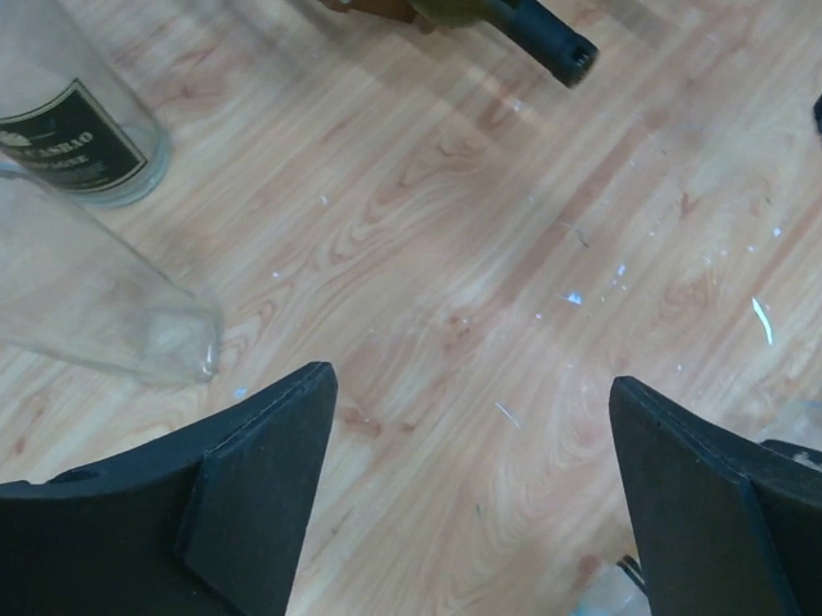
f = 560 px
Q: Tell me: right or left, which direction moves the gripper toward the bottle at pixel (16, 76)?
A: left
Q: gripper left or right of the black whisky label?
A: right
